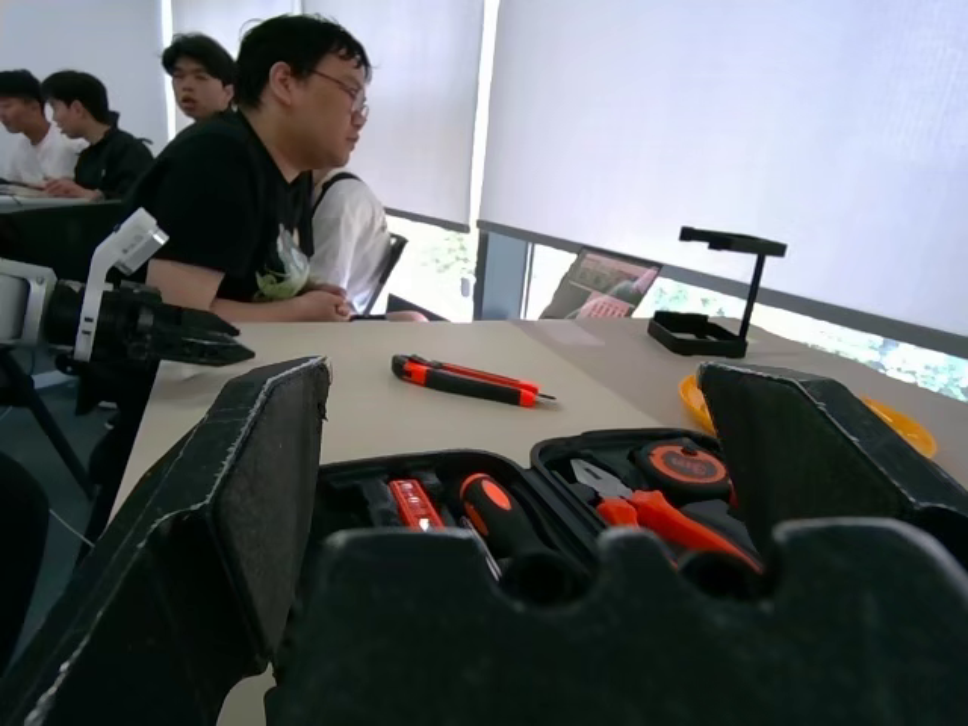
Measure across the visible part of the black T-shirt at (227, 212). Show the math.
True span ≈ 29.0 cm
Endpoints: (160, 154), (306, 280)
Apparent span = √((306 − 160)² + (280 − 154)²) = 193 px
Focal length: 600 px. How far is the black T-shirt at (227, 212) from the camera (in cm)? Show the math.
Depth = focal length × true span / apparent span = 600 × 29.0 / 193 = 90.2 cm
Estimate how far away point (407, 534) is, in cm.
5.2
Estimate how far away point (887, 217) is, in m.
0.830
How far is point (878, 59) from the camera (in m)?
0.831
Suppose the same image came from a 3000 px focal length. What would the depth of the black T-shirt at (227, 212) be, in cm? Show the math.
Depth = focal length × true span / apparent span = 3000 × 29.0 / 193 = 450.8 cm
